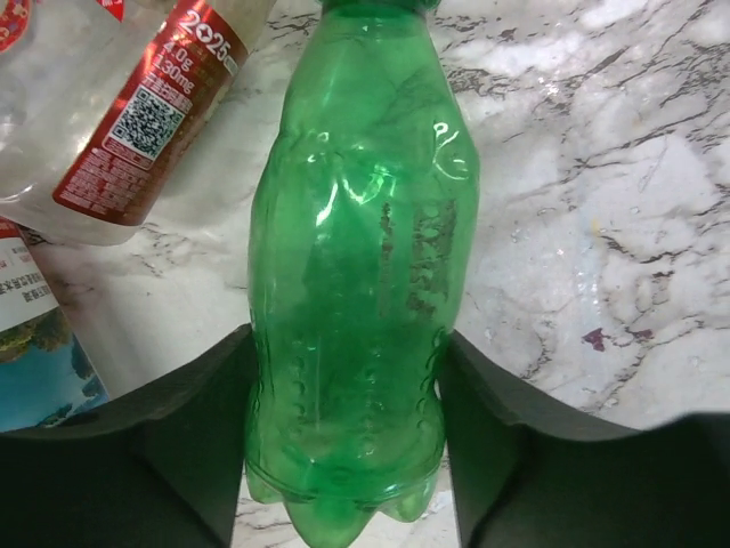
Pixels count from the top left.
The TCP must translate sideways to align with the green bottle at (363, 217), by 0.5 centimetres to the right.
